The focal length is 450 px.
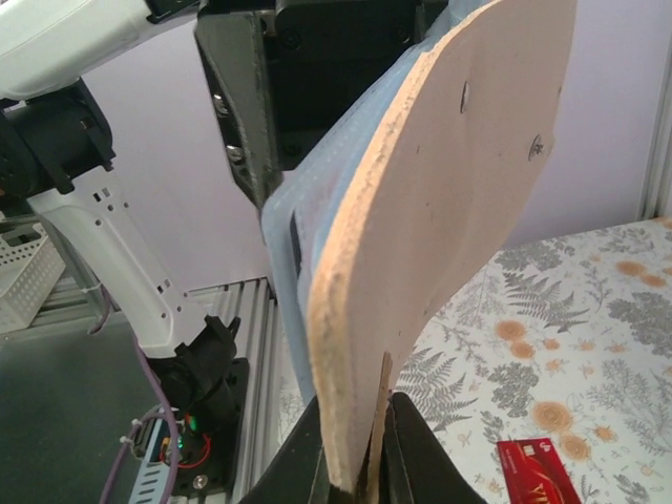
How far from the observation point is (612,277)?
26.25 inches

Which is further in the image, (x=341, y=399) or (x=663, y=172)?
(x=663, y=172)

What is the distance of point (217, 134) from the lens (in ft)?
2.305

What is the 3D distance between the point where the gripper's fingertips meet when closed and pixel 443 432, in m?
0.458

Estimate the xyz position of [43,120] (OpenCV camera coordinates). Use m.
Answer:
(-0.229, -0.103, 0.364)

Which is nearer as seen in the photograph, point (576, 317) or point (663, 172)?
point (576, 317)

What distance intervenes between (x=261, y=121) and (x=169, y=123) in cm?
61.7

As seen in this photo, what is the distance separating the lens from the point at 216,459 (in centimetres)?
51.9

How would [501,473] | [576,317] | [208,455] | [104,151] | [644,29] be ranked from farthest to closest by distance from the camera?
1. [644,29]
2. [576,317]
3. [208,455]
4. [501,473]
5. [104,151]

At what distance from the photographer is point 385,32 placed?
159 mm

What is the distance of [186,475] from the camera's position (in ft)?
1.668

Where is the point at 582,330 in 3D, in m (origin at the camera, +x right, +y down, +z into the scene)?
(0.333, 0.106, 0.590)

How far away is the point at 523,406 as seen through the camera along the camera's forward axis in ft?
1.671

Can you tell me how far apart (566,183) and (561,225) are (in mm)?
84

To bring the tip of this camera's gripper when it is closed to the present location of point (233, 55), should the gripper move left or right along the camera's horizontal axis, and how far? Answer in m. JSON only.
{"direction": "left", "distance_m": 0.039}

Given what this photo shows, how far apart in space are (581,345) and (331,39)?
0.556 meters

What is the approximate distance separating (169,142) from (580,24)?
64.1 cm

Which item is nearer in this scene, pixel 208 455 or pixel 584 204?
pixel 208 455

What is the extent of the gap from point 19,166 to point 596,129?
0.789 metres

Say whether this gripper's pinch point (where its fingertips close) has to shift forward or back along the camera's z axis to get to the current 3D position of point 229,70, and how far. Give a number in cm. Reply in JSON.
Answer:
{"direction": "forward", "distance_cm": 4.9}

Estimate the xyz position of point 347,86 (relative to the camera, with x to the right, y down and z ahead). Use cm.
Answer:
(0.4, -6.2, 17.1)

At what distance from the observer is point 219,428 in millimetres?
549

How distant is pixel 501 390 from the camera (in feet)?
1.759

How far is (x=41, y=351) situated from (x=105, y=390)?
19.9cm

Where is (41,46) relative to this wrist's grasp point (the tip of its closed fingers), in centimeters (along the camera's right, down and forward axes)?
(-20.7, -17.5, 22.1)

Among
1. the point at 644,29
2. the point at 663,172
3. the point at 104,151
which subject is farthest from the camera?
the point at 663,172

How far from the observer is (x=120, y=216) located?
1.379 feet
